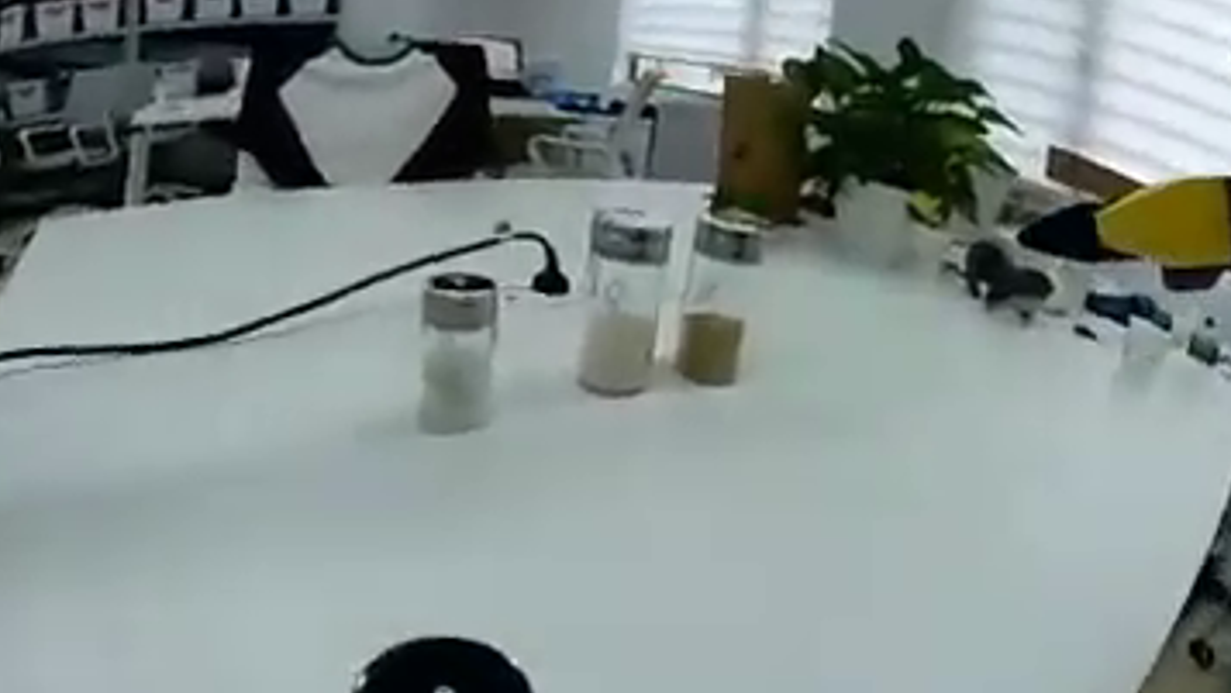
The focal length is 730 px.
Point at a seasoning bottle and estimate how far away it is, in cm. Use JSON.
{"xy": [632, 246], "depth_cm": 46.0}
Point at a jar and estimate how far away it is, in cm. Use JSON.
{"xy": [456, 298], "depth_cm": 40.7}
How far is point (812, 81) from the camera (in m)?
0.993
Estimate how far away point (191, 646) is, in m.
0.273
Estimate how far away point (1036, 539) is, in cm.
38.9
